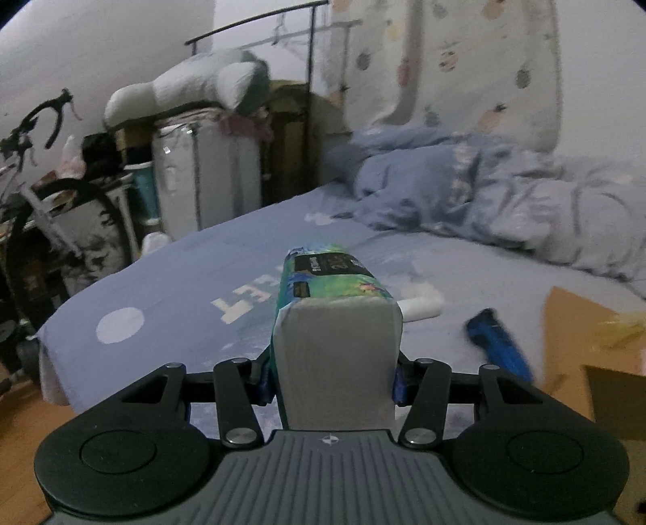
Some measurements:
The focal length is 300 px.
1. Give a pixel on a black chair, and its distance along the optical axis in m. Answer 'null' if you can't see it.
null
2. How far away from the viewer does the spot at pixel (410,95) sit?
1.135 metres.
3. does the tissue pack exceed 0.04 metres in distance from the camera
(yes/no)
Answer 'null' if you can't see it.
Yes.
